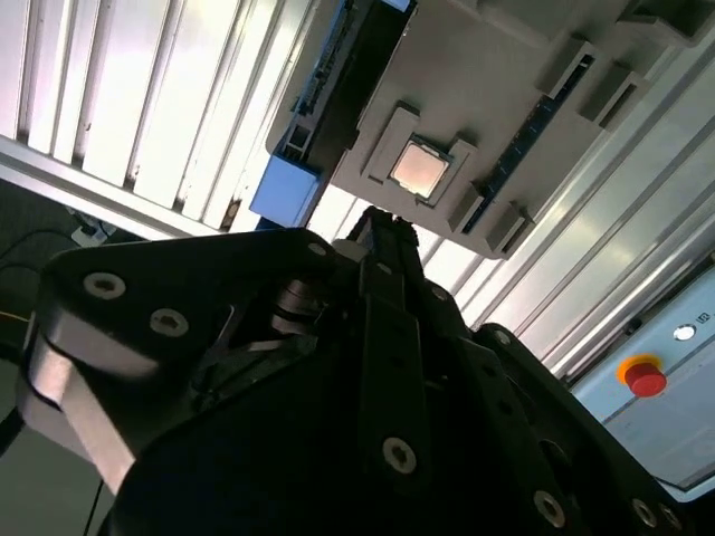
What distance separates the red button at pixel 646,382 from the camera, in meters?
Roughly 0.372 m
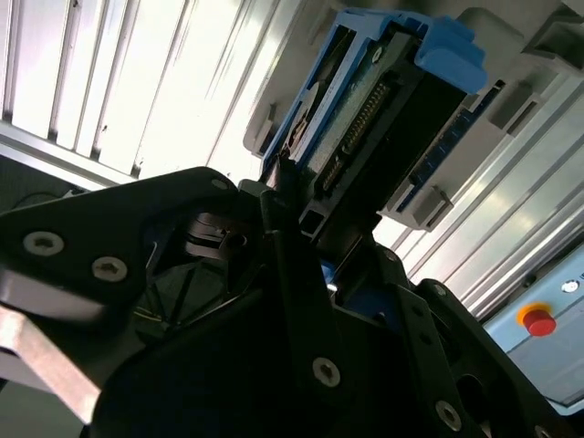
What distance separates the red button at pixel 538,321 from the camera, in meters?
Roughly 0.386 m
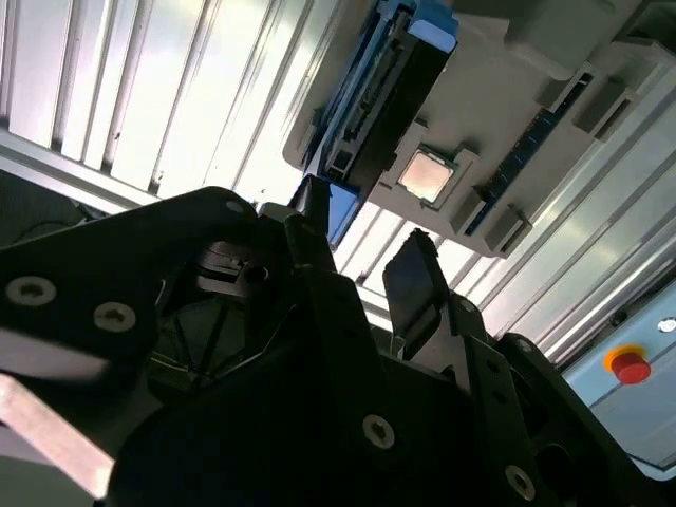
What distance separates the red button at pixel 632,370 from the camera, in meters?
Roughly 0.378 m
